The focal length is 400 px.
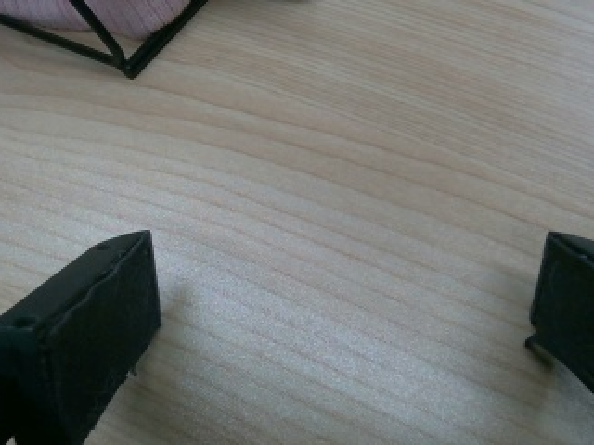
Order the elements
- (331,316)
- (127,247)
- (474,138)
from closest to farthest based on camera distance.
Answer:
(127,247) → (331,316) → (474,138)

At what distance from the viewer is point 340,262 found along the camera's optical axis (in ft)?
0.339

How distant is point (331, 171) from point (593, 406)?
84mm

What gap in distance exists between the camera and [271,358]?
0.093 meters

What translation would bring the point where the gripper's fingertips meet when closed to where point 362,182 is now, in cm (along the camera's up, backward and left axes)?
(1.8, -0.2, -0.6)

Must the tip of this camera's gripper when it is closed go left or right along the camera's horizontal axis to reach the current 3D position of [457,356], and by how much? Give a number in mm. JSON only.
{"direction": "right", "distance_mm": 25}

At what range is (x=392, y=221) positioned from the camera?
108mm

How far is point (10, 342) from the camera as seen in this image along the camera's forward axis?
0.052 m

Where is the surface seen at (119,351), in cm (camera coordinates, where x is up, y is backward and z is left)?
(-2.2, -7.0, 3.1)

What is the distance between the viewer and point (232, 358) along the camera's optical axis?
9.4cm

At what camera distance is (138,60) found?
136 mm

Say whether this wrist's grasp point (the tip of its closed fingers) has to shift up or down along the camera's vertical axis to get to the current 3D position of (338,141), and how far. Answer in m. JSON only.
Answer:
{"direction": "up", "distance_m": 0.031}

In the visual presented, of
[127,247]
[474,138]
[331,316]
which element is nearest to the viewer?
[127,247]

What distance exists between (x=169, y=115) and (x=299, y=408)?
94mm

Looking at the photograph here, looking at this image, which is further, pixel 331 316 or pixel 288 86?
pixel 288 86

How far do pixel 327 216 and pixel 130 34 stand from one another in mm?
96

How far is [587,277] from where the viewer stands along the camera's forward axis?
2.72 inches

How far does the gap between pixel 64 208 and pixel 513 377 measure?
0.403 ft

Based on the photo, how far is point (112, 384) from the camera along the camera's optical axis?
0.222 ft

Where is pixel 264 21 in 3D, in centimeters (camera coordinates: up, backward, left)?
(7.4, -14.8, 1.2)

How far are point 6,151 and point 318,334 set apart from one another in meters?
0.109

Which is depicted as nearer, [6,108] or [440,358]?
[440,358]

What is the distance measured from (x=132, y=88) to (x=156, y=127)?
0.020 m

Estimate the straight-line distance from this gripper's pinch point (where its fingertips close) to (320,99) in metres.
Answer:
0.049

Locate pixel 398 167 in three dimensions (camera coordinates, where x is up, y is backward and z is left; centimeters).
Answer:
(1.6, -11.6, -2.9)

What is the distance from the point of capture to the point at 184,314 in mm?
99

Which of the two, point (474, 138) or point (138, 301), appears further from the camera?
point (474, 138)
